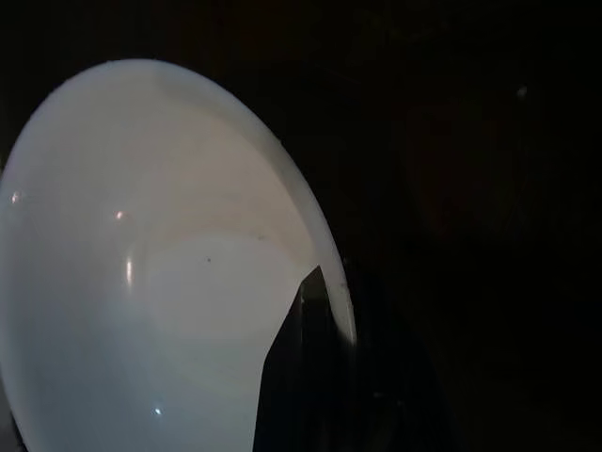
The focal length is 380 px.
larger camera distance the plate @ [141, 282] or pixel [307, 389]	plate @ [141, 282]
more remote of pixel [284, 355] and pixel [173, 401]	pixel [173, 401]
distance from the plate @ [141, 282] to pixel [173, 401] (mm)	50
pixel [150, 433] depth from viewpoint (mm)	155
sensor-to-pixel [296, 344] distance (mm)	74
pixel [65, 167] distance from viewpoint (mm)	137
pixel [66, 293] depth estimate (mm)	159
